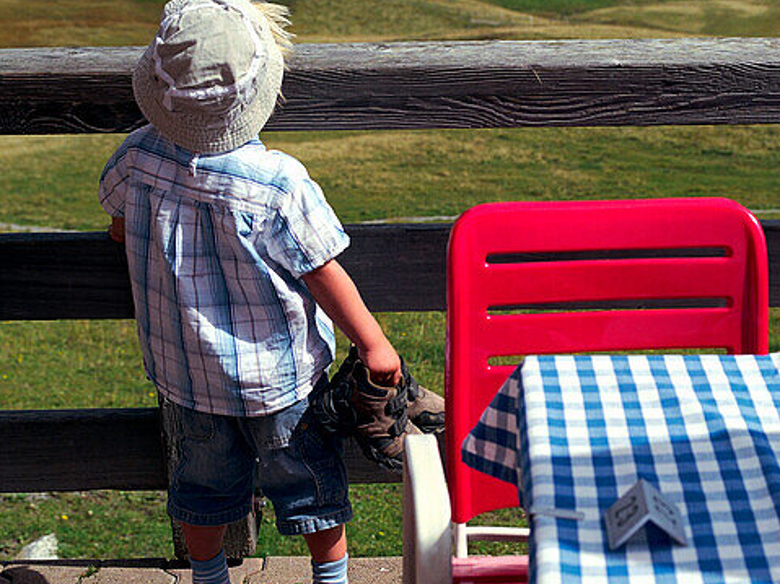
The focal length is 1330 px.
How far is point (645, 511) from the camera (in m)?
1.456
